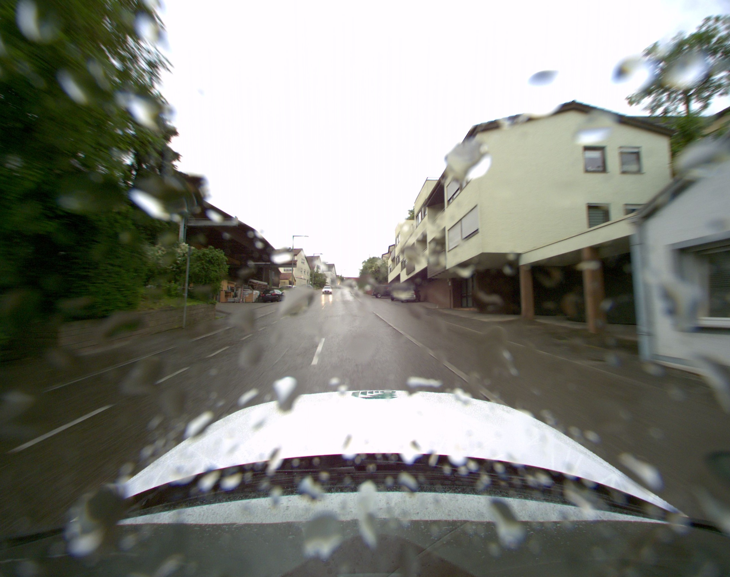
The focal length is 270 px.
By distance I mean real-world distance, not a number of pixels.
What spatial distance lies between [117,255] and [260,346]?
14.0ft

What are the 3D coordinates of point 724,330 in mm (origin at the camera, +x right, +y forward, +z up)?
(4939, 3807, -593)

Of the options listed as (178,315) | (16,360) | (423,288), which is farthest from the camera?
(423,288)

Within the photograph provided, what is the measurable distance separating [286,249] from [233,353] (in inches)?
2911

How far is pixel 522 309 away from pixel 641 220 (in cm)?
707

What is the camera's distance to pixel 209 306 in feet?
42.6

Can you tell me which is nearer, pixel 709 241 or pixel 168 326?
pixel 709 241

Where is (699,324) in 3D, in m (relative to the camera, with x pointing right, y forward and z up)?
(5.03, 4.17, -0.57)

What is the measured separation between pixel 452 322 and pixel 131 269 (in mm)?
11191

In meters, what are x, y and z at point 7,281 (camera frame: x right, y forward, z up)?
(-6.38, 4.80, 0.09)

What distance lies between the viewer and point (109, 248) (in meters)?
6.77

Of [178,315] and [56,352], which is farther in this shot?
[178,315]

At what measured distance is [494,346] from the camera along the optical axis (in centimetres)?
685

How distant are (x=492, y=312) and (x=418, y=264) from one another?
31.4 feet

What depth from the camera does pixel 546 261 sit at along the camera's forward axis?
10992 millimetres

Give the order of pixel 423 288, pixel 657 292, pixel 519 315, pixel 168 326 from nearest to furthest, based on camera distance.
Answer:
pixel 657 292
pixel 168 326
pixel 519 315
pixel 423 288

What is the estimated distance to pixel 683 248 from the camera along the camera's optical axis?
14.6 ft

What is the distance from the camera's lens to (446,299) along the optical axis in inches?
856

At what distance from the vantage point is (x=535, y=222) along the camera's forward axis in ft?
39.0

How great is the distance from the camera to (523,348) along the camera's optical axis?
655cm

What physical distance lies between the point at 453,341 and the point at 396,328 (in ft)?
9.50

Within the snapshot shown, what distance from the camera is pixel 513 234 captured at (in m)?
11.8

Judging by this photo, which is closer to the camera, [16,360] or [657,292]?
[657,292]
